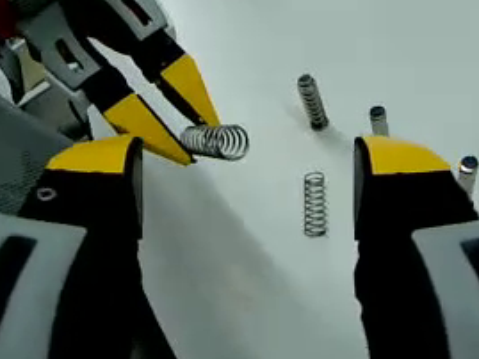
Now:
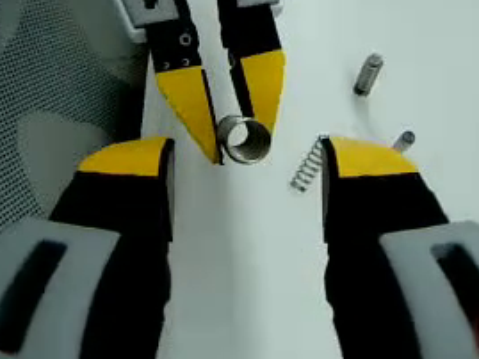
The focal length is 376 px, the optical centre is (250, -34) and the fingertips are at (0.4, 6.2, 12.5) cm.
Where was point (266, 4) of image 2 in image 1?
[160, 30]
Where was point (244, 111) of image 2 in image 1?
[191, 117]
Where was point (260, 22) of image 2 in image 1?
[165, 47]
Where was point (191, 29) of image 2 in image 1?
[114, 71]
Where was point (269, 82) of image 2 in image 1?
[191, 80]
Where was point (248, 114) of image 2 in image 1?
[196, 119]
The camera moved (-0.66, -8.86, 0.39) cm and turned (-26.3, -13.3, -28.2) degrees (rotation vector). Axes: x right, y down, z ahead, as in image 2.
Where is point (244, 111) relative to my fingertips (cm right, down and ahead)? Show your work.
Same point in image 1: (191, 117)
Lens distortion: significant, but it mostly cancels in the depth
Without the rotation = (191, 117) rotated by (26.3, 13.3, 28.2) degrees = (259, -80)
Shift in y = -80 - 111 = -191 px
Pixels from centre = -80 - (-34) = -46 px
Depth = (focal length * move down - pixels from centre * move ahead) / shift = (376 * (-8.86) - (-46) * 0.39) / (-191) = (-3331.36 - (-17.94)) / (-191) = -3313.42 / (-191) = 17.3 cm
Right of the camera ~ -0.3 cm
Down from the camera ~ 7.0 cm
Offset = (right, down, depth) - fingertips = (-0.3, 7.0, 17.3) - (0.4, 6.2, 12.5) = (-0.7, 0.8, 4.8) cm
Is that point where the fingertips would close? no
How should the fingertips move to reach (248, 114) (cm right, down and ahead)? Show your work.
Same point in image 1: (196, 119)
Lens distortion: significant, but it mostly cancels in the depth
Without the rotation = (196, 119) rotated by (26.3, 13.3, 28.2) degrees = (262, -76)
Shift in y = -76 - 114 = -190 px
Pixels from centre = -76 - (-34) = -42 px
Depth = (focal length * move down - pixels from centre * move ahead) / shift = (376 * (-8.86) - (-42) * 0.39) / (-190) = (-3331.36 - (-16.38)) / (-190) = -3314.98 / (-190) = 17.4 cm
Right of the camera ~ -0.1 cm
Down from the camera ~ 7.3 cm
Offset = (right, down, depth) - fingertips = (-0.1, 7.3, 17.4) - (0.4, 6.2, 12.5) = (-0.5, 1.1, 4.9) cm
Is that point where the fingertips would close? no
